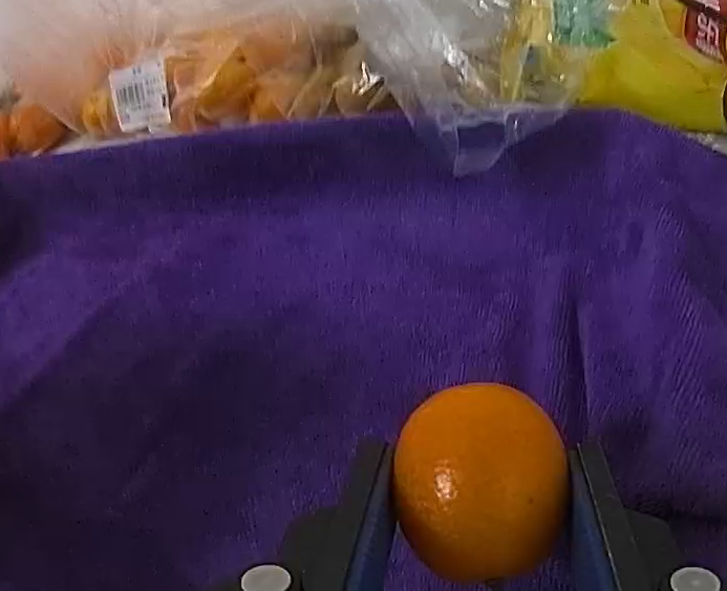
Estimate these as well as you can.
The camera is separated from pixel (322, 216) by 10.5 in.
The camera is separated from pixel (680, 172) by 7.8 in.
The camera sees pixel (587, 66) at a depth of 9.7 in.
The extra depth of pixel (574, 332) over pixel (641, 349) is 1.4 in.
